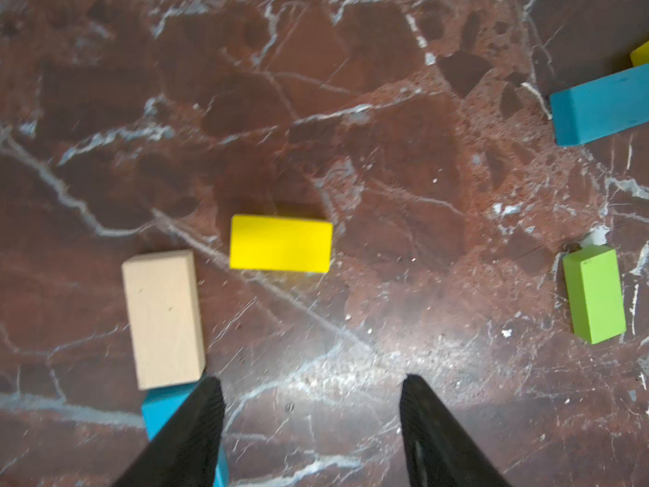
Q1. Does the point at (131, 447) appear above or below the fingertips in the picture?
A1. Below

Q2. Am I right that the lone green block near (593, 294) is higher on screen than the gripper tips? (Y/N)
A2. Y

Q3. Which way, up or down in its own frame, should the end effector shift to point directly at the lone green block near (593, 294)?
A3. Down

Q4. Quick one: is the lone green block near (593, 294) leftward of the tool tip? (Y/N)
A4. N

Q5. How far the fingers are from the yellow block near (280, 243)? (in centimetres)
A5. 7.3 centimetres

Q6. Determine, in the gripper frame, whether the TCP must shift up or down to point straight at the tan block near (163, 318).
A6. Down

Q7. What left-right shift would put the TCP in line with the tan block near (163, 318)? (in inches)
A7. Left 2.8 inches

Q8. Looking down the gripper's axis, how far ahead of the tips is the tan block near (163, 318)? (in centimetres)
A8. 5.2 centimetres

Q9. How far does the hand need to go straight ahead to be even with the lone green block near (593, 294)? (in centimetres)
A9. 8.3 centimetres

